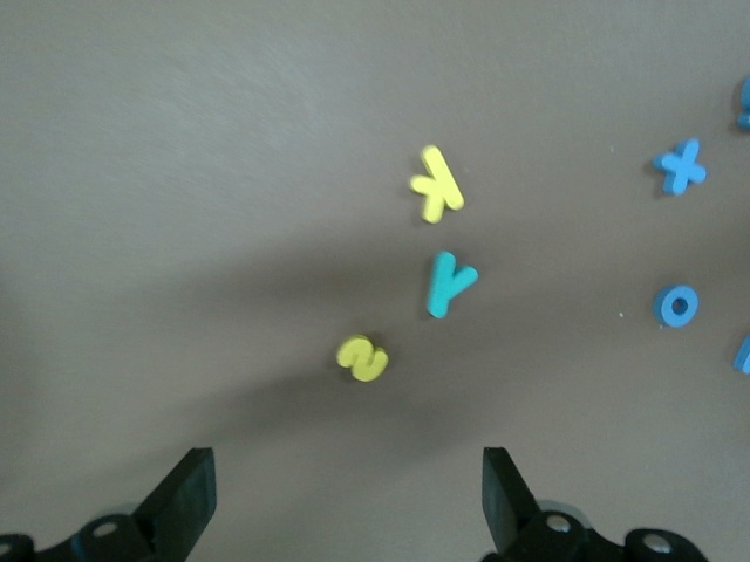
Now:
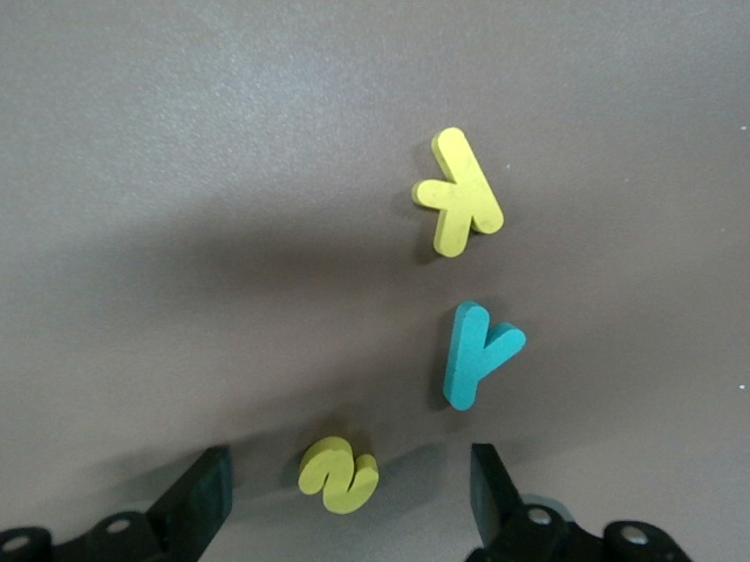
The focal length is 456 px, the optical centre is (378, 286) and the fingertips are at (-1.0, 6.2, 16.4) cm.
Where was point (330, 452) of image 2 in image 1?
[358, 341]
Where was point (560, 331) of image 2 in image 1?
[501, 273]
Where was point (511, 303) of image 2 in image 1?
[469, 253]
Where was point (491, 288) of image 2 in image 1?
[457, 243]
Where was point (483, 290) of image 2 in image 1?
[452, 244]
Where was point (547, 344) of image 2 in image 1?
[492, 280]
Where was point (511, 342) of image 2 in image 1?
[469, 276]
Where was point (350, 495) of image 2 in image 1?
[370, 369]
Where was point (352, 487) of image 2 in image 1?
[371, 364]
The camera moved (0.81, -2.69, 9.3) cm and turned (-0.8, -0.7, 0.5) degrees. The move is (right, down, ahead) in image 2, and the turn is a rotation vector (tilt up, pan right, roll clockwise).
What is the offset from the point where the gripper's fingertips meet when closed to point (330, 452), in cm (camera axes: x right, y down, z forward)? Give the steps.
In image 1: (358, 341)
Lens distortion: small
With the camera's turn undone = (358, 341) rotated by (0.8, 0.7, -0.5) degrees = (364, 335)
Disparity in y = 335 - 452 = -117 px
Pixels from centre = 335 - 286 = 49 px
Depth = (focal length * move down - pixels from centre * move ahead) / disparity = (456 * (-2.69) - 49 * 9.3) / (-117) = (-1226.64 - 455.7) / (-117) = -1682.34 / (-117) = 14.4 cm
Right of the camera = (x - centre x) * depth / focal length = (330 - 378) * 14.4 / 456 = -1.5 cm
Down from the camera = (y - centre y) * depth / focal length = (452 - 286) * 14.4 / 456 = 5.2 cm
From the fingertips = (right, down, depth) - fingertips = (-1.5, 5.2, 14.4) - (-1.0, 6.2, 16.4) = (-0.5, -1.0, -2.0) cm
If I closed now, would that point be between the fingertips? maybe
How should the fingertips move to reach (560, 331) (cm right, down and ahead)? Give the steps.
In image 1: (501, 273)
Lens distortion: small
With the camera's turn undone = (501, 273) rotated by (0.8, 0.7, -0.5) degrees = (507, 265)
Disparity in y = 265 - 331 = -66 px
Pixels from centre = 265 - 286 = -21 px
Depth = (focal length * move down - pixels from centre * move ahead) / disparity = (456 * (-2.69) - (-21) * 9.3) / (-66) = (-1226.64 - (-195.3)) / (-66) = -1031.34 / (-66) = 15.6 cm
Right of the camera = (x - centre x) * depth / focal length = (560 - 378) * 15.6 / 456 = 6.2 cm
Down from the camera = (y - centre y) * depth / focal length = (331 - 286) * 15.6 / 456 = 1.5 cm
From the fingertips = (right, down, depth) - fingertips = (6.2, 1.5, 15.6) - (-1.0, 6.2, 16.4) = (7.2, -4.7, -0.8) cm
If I closed now, would that point be between the fingertips? no
